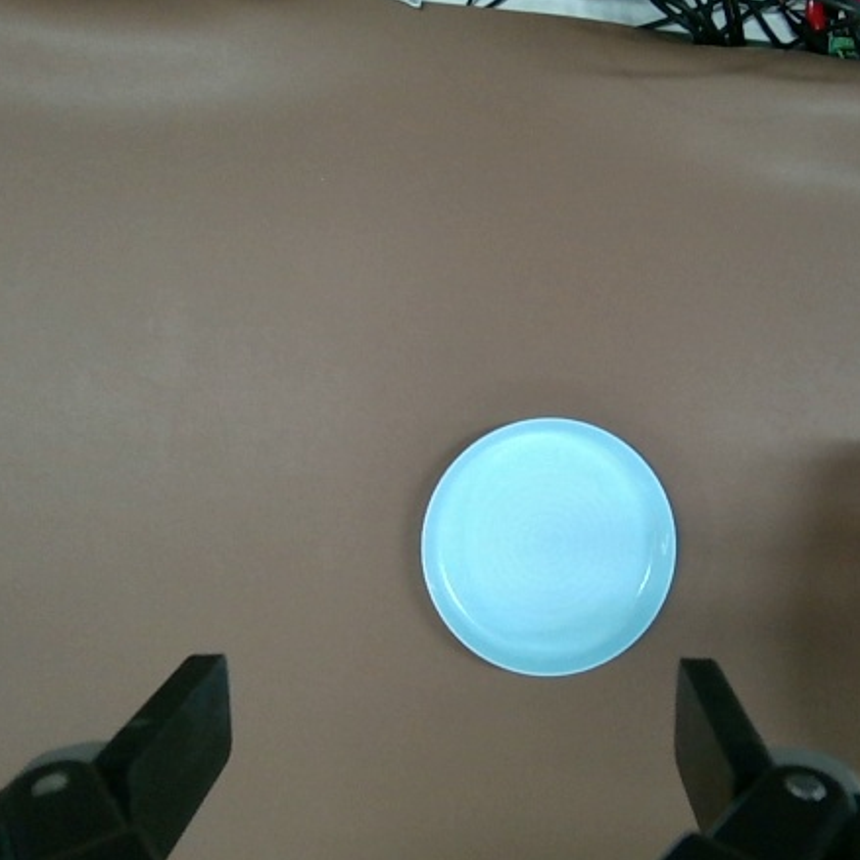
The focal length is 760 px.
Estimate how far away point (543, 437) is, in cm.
56.6
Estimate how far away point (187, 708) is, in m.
0.13
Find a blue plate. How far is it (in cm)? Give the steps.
Location: (551, 549)
Opposite edges: (549, 418), (549, 676)
Span in the image = 676 - 418 = 258 px
Real span ≈ 18.8 cm
Depth = focal length × real span / span in the image = 760 × 18.8 / 258 = 55.4 cm
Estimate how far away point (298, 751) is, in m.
0.55
